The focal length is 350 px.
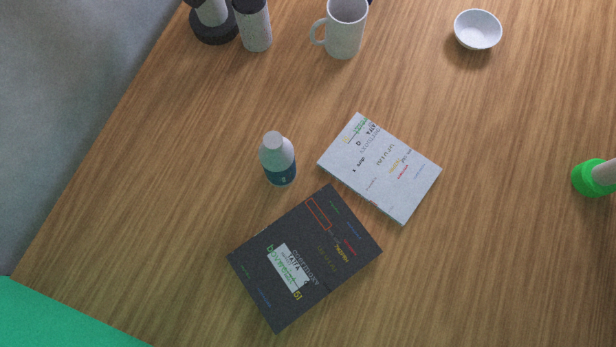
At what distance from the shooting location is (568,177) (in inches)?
26.48

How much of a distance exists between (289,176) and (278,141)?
0.390ft

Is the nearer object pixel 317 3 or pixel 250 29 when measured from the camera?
pixel 250 29

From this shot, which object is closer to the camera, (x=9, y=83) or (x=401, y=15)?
(x=9, y=83)

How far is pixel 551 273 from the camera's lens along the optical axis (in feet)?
2.036

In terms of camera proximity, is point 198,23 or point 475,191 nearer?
point 475,191

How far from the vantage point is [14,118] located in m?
0.599

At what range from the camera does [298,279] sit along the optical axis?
1.968 ft

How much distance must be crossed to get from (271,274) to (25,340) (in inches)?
13.20

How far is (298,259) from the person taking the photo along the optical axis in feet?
2.001

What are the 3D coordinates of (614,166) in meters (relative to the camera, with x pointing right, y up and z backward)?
(0.518, 0.011, -0.590)

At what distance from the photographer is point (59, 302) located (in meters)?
0.609

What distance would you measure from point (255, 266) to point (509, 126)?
0.570 metres

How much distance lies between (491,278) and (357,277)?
0.237m

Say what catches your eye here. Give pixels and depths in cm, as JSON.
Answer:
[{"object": "book", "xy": [303, 257], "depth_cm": 61.1}, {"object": "can", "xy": [253, 24], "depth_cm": 67.2}, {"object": "mug", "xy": [340, 33], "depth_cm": 67.6}]

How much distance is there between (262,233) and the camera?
2.046 ft

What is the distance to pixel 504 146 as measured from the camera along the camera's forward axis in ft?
2.272

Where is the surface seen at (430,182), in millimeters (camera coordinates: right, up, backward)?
(230, -16, -658)
